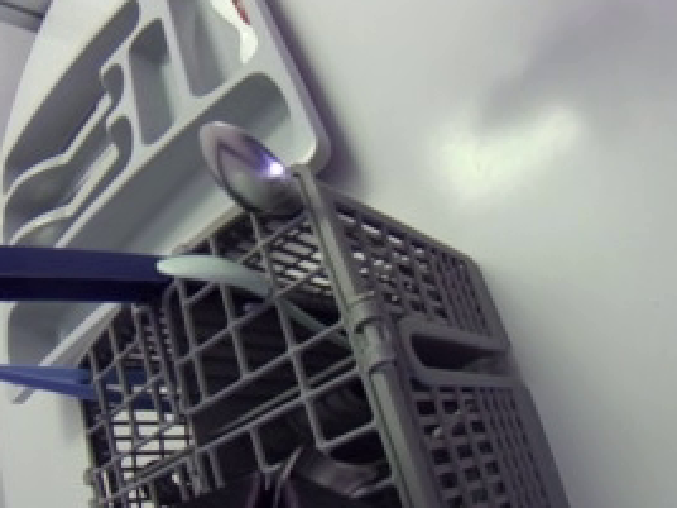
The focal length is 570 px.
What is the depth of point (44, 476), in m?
0.539
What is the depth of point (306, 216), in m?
0.158
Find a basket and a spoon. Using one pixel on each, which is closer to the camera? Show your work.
Basket: pixel (481, 405), depth ≈ 18.0 cm
Spoon: pixel (253, 170), depth ≈ 15.5 cm
Compare the depths: 15.5 < 18.0
Closer to the camera: spoon
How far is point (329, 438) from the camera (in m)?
0.147
